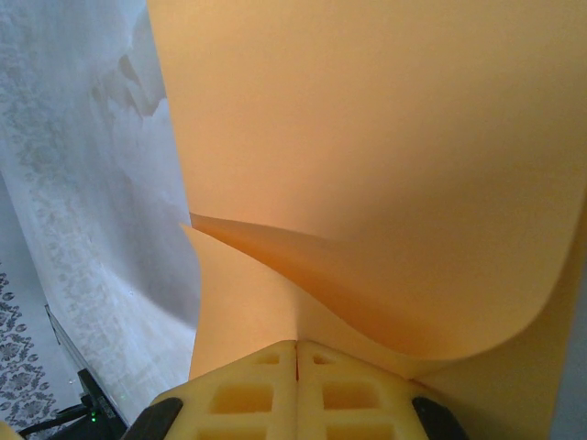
[INFO] est. distance the sheet seen at (367,156) to the surface at (229,359): 8.9 cm
[INFO] est. distance the surface at (332,333) to the surface at (228,81): 6.2 cm
[INFO] est. distance the surface at (332,48) to the surface at (211,344): 10.7 cm
[INFO] est. distance the surface at (128,155) to the surface at (231,91): 7.5 cm
[INFO] further back: the surface at (228,81) or the sheet seen at (367,156): the surface at (228,81)
[INFO] sensor-to-surface at (211,344) distance: 12.9 cm
[INFO] proximity winner the surface at (332,48) vs the surface at (229,359): the surface at (332,48)
[INFO] viewer distance to the surface at (231,91): 8.3 cm
